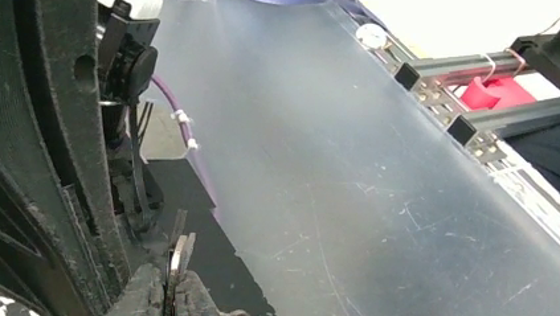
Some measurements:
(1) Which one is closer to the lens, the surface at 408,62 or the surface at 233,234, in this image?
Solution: the surface at 233,234
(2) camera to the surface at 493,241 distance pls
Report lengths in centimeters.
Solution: 65.3 cm
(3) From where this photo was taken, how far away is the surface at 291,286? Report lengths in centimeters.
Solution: 49.0 cm
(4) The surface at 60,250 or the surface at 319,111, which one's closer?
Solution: the surface at 60,250
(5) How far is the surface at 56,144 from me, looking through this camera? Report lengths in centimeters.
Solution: 13.6 cm
